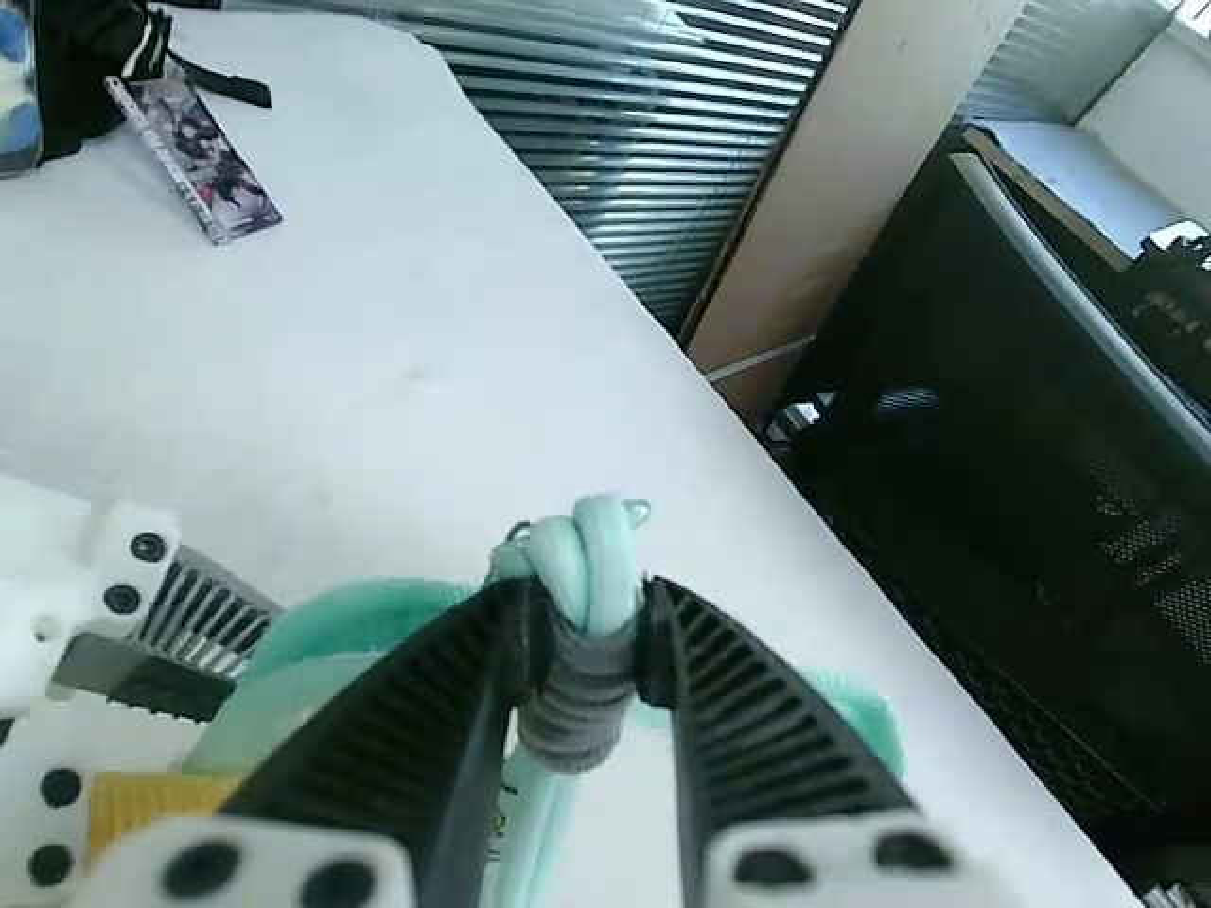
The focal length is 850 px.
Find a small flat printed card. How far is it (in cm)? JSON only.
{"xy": [199, 140], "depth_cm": 49.3}
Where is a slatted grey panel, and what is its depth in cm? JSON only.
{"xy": [625, 93], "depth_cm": 101.0}
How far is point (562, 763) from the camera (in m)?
0.144
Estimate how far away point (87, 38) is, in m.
0.422
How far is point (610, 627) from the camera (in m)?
0.132
